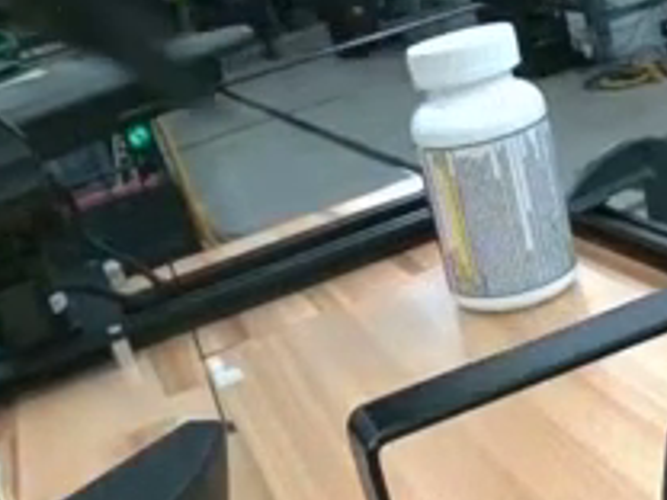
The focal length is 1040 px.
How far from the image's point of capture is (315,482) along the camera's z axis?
41.0cm

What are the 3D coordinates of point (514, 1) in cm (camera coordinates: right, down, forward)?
(75.8, -103.2, 432.8)

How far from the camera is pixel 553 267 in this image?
51.0 centimetres

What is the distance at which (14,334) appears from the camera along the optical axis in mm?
723

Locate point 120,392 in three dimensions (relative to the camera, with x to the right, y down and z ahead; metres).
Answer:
(-0.137, 0.093, 0.674)

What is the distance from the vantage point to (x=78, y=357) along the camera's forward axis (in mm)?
719

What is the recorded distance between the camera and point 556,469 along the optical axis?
37.7cm

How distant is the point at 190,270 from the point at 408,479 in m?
0.464

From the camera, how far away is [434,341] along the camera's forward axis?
1.650 ft

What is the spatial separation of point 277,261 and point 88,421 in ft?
0.674

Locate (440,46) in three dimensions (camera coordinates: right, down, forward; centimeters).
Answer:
(5.2, -9.8, 50.2)

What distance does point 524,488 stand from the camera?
371mm

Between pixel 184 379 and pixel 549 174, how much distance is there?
283mm

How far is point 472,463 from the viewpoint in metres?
0.395

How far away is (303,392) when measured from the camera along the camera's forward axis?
49.1 centimetres

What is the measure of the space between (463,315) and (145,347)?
0.292 m

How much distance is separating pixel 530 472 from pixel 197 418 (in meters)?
0.274
